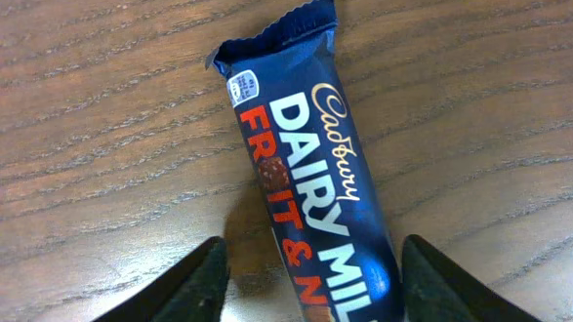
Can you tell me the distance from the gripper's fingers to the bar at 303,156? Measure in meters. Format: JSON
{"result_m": 0.034}
